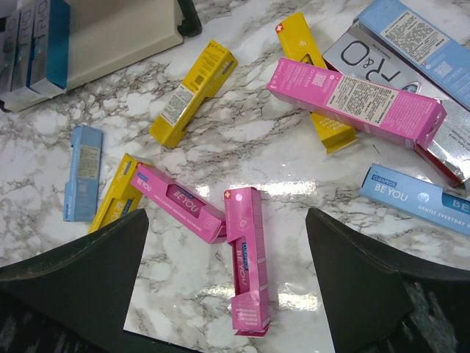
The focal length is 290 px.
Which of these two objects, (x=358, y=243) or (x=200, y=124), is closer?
(x=358, y=243)

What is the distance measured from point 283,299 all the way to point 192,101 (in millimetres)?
279

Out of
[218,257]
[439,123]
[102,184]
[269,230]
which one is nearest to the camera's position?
[439,123]

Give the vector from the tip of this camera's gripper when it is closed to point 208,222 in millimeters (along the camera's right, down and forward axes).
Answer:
(-29, 34, 203)

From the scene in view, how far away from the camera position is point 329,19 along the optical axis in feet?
1.188

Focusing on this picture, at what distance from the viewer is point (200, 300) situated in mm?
383

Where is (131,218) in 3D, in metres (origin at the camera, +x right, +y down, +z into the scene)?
(-0.048, 0.018, 0.130)

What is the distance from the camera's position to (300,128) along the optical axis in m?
0.357

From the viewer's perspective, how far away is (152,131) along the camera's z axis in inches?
16.44

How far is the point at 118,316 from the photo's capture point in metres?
0.114

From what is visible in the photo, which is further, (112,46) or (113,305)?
(112,46)

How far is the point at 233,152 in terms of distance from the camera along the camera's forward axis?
394 millimetres

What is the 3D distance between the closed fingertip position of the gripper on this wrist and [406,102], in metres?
0.197

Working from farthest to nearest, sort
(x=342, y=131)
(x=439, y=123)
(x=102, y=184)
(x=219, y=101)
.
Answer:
1. (x=102, y=184)
2. (x=219, y=101)
3. (x=342, y=131)
4. (x=439, y=123)

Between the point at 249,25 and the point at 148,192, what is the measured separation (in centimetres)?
27.7

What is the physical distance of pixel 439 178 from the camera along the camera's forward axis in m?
0.287

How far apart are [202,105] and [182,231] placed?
18.6cm

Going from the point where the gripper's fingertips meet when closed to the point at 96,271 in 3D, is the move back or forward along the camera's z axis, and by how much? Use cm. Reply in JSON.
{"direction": "back", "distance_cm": 5.3}

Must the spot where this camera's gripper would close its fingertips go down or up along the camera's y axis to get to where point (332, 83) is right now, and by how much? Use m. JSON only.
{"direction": "up", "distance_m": 0.111}

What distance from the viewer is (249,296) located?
32.1 cm

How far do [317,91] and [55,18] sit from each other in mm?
537

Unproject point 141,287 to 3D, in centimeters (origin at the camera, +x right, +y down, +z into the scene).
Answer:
(-14.2, 16.3, 42.8)

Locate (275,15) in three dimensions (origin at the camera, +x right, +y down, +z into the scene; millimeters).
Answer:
(54, -225, 397)

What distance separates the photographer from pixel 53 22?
532 millimetres

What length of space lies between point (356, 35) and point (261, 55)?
133 millimetres

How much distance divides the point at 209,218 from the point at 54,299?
27.8 cm

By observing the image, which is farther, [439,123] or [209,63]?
[209,63]
